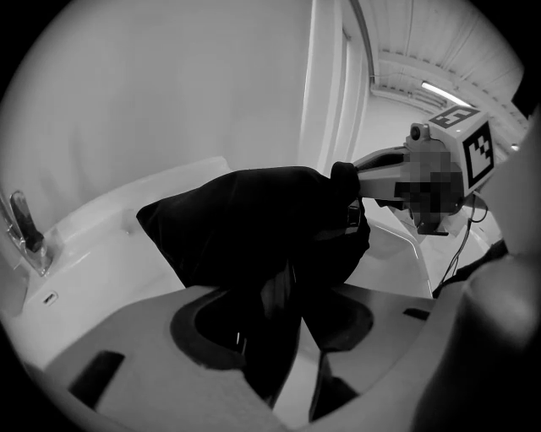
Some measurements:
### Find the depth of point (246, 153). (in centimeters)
It's about 59.1 cm away.

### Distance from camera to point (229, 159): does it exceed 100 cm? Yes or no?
No.

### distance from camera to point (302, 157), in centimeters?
Estimated at 100.8 cm.

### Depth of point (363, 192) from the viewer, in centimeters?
It's roughly 11.9 cm from the lens.

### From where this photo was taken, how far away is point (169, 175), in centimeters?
It's 25.5 cm away.

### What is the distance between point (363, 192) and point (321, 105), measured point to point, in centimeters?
Best guess: 102.7 cm.

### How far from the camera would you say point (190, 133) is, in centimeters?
About 35.2 cm.

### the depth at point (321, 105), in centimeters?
Estimated at 72.7 cm.

